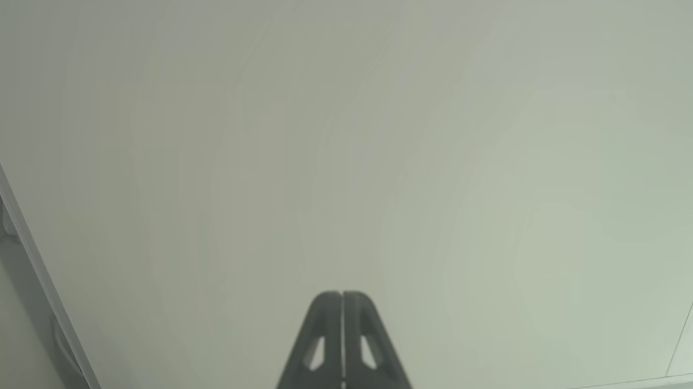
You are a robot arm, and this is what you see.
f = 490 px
depth from camera for the pale partition panel at x=409, y=92
Measure in cm. A rough figure will do.
That's 68 centimeters.
depth from camera for the point at x=533, y=55
Measure in cm. A rough figure will do.
That's 67 centimeters.
depth from camera for the point at x=284, y=16
Measure in cm. A rough figure will do.
That's 64 centimeters.
depth from camera for the point at x=630, y=252
Measure in cm. A rough figure will do.
That's 81 centimeters.
depth from camera for the point at x=248, y=103
Measure in cm. A rough figure will do.
That's 68 centimeters.
depth from camera for the point at x=534, y=156
Measure in cm. A rough figure will do.
That's 73 centimeters.
is the point at x=225, y=249 more distant from the lens than the point at x=105, y=73
yes
